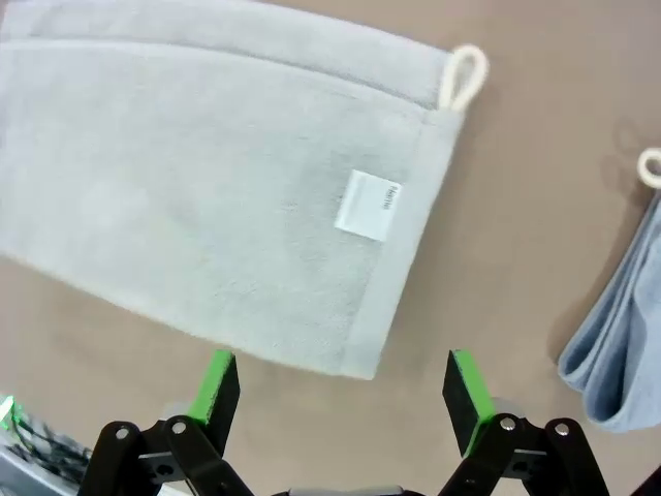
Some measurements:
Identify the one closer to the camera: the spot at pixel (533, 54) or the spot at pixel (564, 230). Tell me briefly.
The spot at pixel (533, 54) sits closer.
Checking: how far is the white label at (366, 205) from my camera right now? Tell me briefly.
Estimated at 19.4 centimetres.
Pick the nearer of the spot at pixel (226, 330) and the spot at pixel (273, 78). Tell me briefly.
I'd say the spot at pixel (273, 78).
